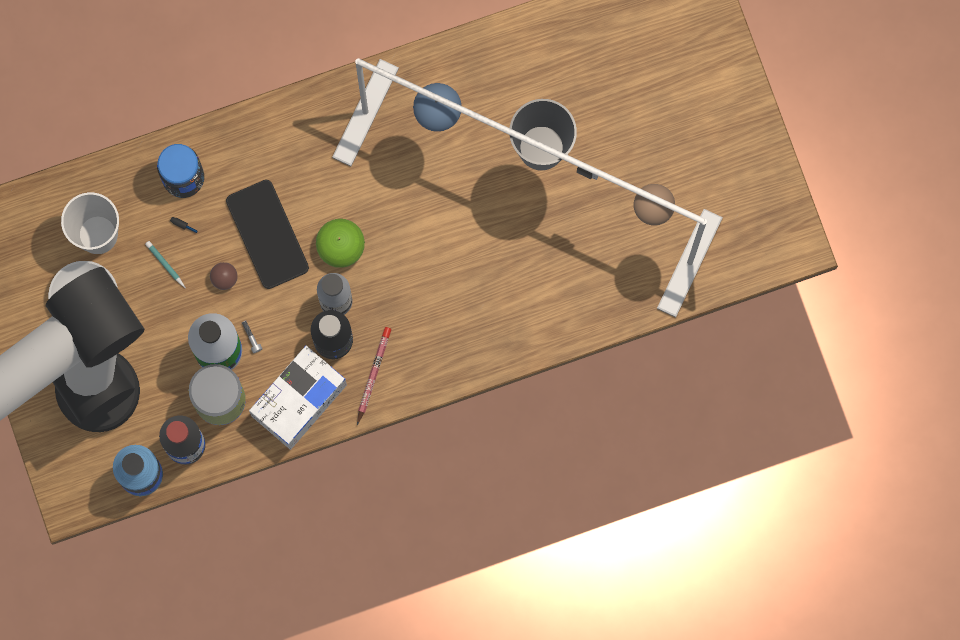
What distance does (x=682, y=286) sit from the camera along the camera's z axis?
5.552 metres

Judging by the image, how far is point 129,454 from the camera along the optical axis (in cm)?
539.1

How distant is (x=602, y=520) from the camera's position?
21.104ft

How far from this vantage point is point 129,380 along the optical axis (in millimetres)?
5393

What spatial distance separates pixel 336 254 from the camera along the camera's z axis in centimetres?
551.1

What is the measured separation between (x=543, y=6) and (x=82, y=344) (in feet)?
3.269

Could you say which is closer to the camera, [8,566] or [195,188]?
[195,188]

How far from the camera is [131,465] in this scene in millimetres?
5389

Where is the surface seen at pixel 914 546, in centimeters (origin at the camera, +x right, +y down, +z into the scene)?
(72.2, 37.6, 642.7)

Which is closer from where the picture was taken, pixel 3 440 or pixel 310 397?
pixel 310 397

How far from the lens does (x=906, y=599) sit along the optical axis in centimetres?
641.4

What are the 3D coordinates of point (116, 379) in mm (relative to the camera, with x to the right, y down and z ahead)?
(-504, 82, 5362)

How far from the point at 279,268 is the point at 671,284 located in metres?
0.563

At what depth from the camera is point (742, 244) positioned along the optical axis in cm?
557.3

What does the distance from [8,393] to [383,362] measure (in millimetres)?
695

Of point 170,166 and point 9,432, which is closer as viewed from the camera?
point 170,166

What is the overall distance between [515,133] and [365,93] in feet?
1.014
